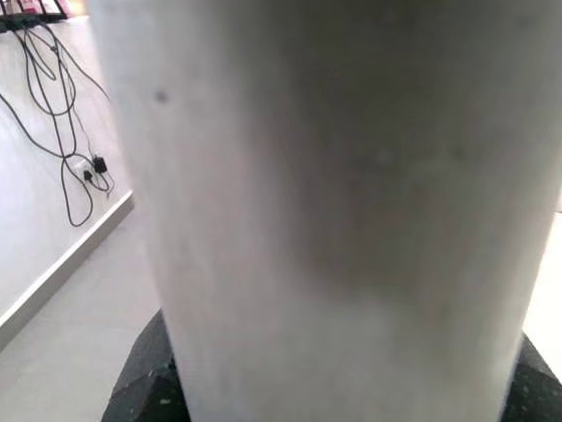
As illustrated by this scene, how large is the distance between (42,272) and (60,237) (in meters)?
0.122

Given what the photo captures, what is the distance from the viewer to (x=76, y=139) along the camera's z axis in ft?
4.399

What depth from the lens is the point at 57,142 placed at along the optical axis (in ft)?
4.141

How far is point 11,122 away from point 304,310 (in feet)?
4.292

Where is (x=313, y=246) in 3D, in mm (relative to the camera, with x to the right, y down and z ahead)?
(4, 5, 53)

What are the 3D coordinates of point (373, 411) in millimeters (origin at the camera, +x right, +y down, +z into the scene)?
(14, 30, 62)

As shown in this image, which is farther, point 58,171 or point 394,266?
point 58,171

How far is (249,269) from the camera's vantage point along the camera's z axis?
0.056 m

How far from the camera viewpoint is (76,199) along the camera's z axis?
52.94 inches

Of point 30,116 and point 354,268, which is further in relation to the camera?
point 30,116

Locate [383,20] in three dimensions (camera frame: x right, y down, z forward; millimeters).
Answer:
(13, -23, 49)

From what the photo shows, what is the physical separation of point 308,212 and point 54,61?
1456 millimetres

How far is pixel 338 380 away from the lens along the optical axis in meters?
0.060

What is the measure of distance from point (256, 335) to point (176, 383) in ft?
0.068

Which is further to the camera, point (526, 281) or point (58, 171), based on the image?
point (58, 171)

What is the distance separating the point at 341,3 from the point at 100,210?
1.553 meters

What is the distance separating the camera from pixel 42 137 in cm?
120.4

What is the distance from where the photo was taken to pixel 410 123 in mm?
50

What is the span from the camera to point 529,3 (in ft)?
0.155

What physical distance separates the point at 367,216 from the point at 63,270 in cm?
141.2

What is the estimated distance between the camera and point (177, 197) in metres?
0.055
